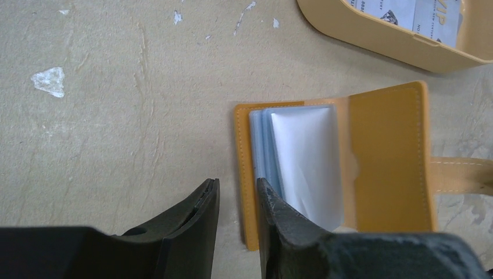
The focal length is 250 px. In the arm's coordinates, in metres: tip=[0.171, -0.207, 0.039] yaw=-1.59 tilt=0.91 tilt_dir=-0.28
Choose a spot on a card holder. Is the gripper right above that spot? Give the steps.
Card holder: at (392, 176)
Going straight down, the gripper lands at: (225, 178)
Gap right in the image ≈ 0.092 m
Gap up in the image ≈ 0.004 m
Image right, in the arm's axes = (cos(yaw), sin(yaw)) = (cos(-1.59), sin(-1.59)) = (-0.019, -1.000)
Image up, in the arm's axes = (-sin(yaw), cos(yaw)) = (1.000, -0.019)
Move = gap right × image right + gap up × image up = 0.092 × (-0.019, -1.000) + 0.004 × (1.000, -0.019) = (0.002, -0.092) m
Goal = tip + move = (0.171, -0.207) + (0.002, -0.092) = (0.173, -0.299) m
Length of the move = √(0.002² + (-0.092)²) = 0.092 m
Lined up (within 0.02 m)? 0.092 ≥ 0.02, so no
